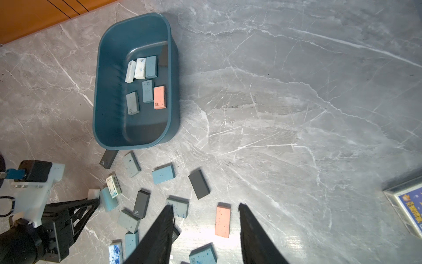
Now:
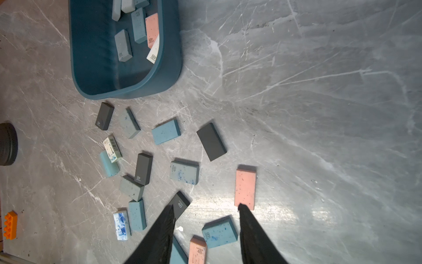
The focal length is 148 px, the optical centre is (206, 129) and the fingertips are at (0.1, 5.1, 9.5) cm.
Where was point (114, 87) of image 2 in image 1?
[122, 134]
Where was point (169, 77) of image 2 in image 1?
[171, 135]
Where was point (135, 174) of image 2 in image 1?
[133, 208]
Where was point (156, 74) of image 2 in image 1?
[166, 133]
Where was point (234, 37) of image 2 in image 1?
[217, 111]
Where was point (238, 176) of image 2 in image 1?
[218, 211]
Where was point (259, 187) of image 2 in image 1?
[232, 219]
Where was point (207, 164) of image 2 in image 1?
[195, 201]
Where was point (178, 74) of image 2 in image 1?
[176, 130]
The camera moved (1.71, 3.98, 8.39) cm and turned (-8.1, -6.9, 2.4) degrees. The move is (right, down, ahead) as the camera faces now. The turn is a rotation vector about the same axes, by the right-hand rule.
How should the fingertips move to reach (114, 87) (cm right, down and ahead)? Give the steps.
In image 1: (122, 134)
Lens distortion: small
With the camera's turn undone = (122, 134) rotated by (8.1, 6.9, -2.4) degrees = (144, 116)
Disparity in x = 144 - 114 = 30 px
Pixels from centre = 144 - 206 = -62 px
Depth = (focal length · move right - pixels from centre · move ahead) / disparity = (148 · 1.71 - (-62) · 8.39) / 30 = (253.08 - (-520.18)) / 30 = 773.26 / 30 = 25.8 cm
Right of the camera ≈ -15.9 cm
Down from the camera ≈ -6.7 cm
Offset = (right, down, depth) - fingertips = (-15.9, -6.7, 25.8) - (0.1, 5.1, 9.5) = (-16.0, -11.8, 16.3) cm
Is that point where the fingertips would close? no
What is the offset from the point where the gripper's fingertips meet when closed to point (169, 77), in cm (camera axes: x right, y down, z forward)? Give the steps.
In image 1: (171, 135)
Lens distortion: small, but non-square pixels can throw off triangulation
Depth ≈ 20.5 cm
Right of the camera ≈ -5.0 cm
Down from the camera ≈ -6.6 cm
Offset = (right, down, depth) - fingertips = (-5.0, -6.6, 20.5) - (0.1, 5.1, 9.5) = (-5.1, -11.7, 11.0) cm
Is that point where the fingertips would close? no
